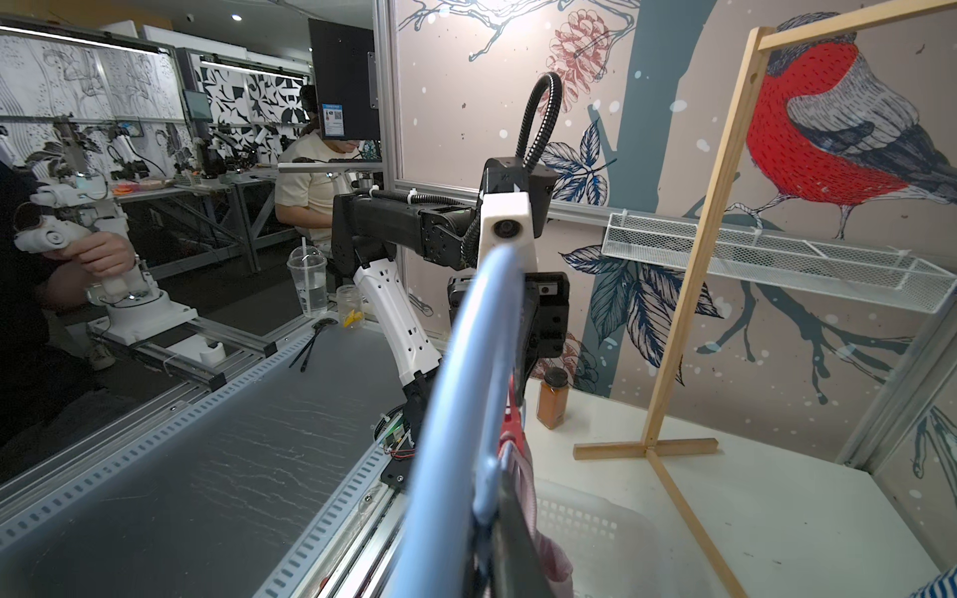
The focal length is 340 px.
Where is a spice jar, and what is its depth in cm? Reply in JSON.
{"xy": [553, 397], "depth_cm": 62.7}
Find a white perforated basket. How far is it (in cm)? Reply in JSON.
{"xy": [835, 268], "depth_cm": 52.0}
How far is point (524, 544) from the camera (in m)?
0.068
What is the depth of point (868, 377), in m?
0.609
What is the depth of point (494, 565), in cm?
6.5
